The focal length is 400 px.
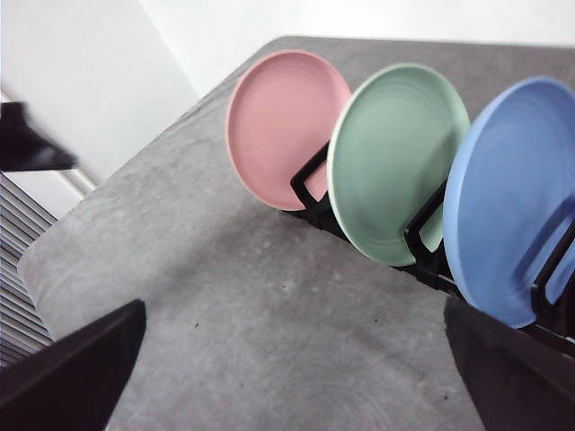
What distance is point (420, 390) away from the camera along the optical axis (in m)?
0.363

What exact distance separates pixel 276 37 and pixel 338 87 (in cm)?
61.6

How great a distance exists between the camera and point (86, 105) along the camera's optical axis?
1429 mm

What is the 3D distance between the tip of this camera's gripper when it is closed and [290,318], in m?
0.353

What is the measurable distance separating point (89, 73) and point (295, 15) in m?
0.830

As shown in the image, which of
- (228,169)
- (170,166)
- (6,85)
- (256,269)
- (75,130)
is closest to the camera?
(256,269)

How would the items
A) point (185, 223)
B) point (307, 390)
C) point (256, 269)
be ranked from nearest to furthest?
1. point (307, 390)
2. point (256, 269)
3. point (185, 223)

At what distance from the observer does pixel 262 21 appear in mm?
1066

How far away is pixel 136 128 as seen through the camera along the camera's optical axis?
5.165 ft

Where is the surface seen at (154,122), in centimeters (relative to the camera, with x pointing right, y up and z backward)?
(-55.9, 36.5, -161.5)

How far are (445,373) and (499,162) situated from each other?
0.192m

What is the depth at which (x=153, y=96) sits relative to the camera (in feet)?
5.174

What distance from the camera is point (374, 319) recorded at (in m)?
0.425

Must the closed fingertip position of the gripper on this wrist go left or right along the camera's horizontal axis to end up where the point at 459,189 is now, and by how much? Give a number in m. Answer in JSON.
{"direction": "right", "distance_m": 0.115}

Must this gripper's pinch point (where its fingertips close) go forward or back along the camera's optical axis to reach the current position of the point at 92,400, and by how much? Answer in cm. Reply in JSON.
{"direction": "back", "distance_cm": 2.6}

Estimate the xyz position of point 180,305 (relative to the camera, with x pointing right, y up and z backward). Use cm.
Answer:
(-15.5, -12.4, -54.8)

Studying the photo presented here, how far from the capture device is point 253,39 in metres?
1.149

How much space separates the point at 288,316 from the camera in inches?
18.41

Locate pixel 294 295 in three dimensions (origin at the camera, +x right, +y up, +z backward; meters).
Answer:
(-0.001, -0.098, -0.484)

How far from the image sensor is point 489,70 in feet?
2.038

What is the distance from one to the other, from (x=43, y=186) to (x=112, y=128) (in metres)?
0.312

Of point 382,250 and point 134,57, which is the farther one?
point 134,57

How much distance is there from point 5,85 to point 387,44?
1.178 metres

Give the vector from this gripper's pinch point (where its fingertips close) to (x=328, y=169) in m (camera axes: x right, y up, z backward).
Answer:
(0.029, 0.069, -0.234)

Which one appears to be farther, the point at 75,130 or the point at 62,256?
the point at 75,130

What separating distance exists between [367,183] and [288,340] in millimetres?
192
